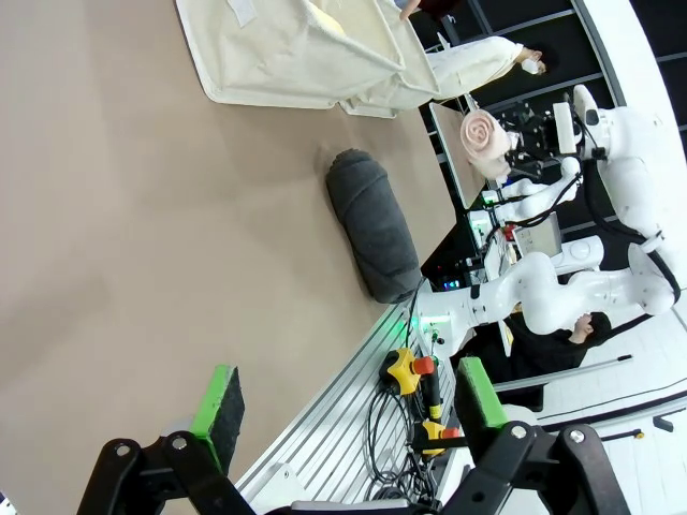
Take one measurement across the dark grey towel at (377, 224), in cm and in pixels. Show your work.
Physical size ≈ 7.6 cm
Edges: (348, 236), (402, 214)
Apparent size = √((402 - 348)² + (236 - 214)²) = 58 px
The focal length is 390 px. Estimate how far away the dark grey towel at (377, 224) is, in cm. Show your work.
Depth = focal length × physical size / apparent size = 390 × 7.6 / 58 = 51.1 cm
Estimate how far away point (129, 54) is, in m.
0.268
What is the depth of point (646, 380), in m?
2.631
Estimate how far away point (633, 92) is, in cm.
296.0
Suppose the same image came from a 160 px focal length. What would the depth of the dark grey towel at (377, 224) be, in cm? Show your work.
Depth = focal length × physical size / apparent size = 160 × 7.6 / 58 = 21.0 cm
